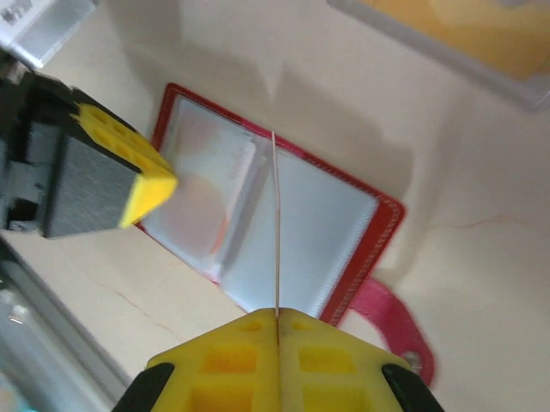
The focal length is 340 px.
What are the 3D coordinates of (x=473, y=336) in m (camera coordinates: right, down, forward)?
(0.090, 0.058, 0.150)

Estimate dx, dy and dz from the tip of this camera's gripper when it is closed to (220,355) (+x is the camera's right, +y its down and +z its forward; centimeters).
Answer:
(-1.3, -0.2, -2.3)

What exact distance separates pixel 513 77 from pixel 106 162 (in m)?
0.17

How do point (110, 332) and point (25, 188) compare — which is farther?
point (110, 332)

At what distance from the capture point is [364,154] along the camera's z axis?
0.528ft

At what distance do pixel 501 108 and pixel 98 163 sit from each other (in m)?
0.17

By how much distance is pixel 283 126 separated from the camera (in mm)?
179

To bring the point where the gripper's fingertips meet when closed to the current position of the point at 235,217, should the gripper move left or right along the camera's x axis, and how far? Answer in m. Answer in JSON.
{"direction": "left", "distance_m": 0.023}

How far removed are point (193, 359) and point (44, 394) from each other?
426mm

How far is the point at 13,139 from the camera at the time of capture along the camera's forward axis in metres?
0.12

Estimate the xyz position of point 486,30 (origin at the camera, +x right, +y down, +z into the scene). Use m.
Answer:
(0.075, -0.062, 0.118)

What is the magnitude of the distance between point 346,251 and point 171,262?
0.13 meters

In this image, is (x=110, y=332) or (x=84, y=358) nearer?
(x=110, y=332)

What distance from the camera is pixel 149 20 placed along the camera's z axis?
21.2 centimetres

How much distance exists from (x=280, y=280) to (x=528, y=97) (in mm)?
135

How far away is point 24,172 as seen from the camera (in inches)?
5.68

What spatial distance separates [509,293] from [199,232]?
16.1 centimetres

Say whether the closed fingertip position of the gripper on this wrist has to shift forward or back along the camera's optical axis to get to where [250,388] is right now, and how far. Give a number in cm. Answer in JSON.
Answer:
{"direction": "back", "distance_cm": 3.7}

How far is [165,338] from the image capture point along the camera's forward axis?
25.5 centimetres

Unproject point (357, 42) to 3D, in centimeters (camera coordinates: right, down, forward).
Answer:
(3.9, -7.5, 15.4)

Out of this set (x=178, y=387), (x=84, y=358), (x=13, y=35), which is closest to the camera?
(x=178, y=387)

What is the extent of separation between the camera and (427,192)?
0.493ft

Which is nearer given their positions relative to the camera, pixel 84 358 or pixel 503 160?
pixel 503 160

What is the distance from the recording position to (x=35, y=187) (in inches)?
5.95

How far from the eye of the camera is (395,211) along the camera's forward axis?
0.15 m

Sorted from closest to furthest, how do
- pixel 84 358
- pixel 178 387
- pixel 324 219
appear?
pixel 178 387
pixel 324 219
pixel 84 358

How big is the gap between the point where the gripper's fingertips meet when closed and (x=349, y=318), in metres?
0.09
